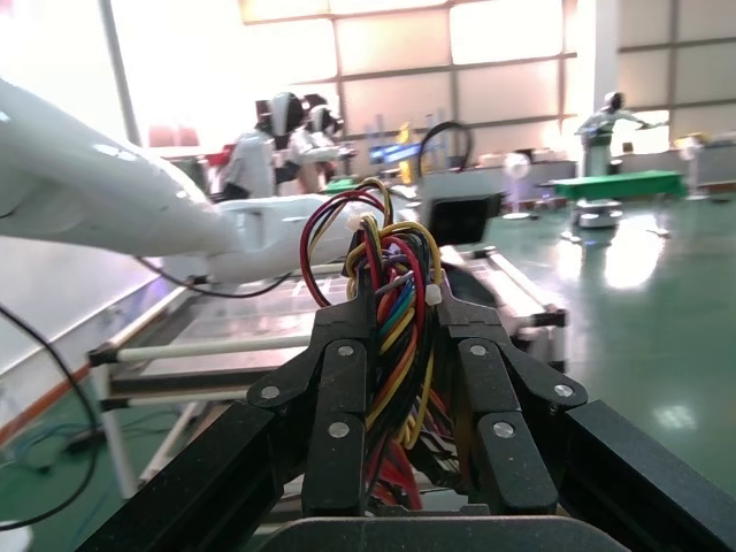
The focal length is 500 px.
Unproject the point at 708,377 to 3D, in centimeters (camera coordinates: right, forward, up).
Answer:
(170.5, 249.1, -51.0)

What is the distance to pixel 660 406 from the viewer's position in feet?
7.567

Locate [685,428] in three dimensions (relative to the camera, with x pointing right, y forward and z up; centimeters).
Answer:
(136.3, 213.3, -65.4)

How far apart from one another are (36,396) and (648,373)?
3.265m

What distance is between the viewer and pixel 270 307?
1.462 m

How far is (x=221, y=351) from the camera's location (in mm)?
1114

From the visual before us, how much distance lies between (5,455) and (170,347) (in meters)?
1.887

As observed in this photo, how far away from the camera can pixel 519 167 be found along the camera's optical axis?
6217 millimetres

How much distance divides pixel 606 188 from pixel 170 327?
5.318 metres

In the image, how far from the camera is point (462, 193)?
32.3 cm

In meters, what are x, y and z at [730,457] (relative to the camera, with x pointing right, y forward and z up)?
(1.419, 1.943, -0.710)

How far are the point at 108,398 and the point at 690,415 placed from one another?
7.653 feet

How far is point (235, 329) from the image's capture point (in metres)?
1.329

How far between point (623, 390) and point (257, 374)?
2048mm

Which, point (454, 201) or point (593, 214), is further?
point (593, 214)

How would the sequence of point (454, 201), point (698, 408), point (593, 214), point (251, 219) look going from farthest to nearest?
point (593, 214) > point (698, 408) > point (251, 219) > point (454, 201)

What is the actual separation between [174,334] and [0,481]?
62.00 inches

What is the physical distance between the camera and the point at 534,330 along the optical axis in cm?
111.6

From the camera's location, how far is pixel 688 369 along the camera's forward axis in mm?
2589

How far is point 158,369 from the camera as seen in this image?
114.2cm

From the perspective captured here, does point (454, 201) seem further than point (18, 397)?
No

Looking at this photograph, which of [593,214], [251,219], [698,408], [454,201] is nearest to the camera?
[454,201]

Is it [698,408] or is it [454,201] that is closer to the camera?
[454,201]
